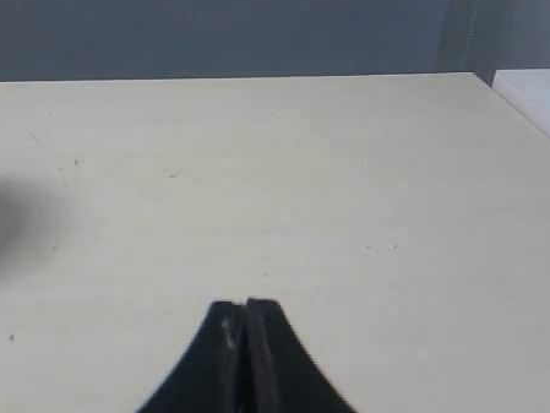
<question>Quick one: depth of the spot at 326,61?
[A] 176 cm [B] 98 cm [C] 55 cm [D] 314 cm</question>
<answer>[B] 98 cm</answer>
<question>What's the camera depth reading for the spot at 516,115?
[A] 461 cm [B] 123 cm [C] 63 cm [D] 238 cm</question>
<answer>[C] 63 cm</answer>
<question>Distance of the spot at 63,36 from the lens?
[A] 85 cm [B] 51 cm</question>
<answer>[A] 85 cm</answer>
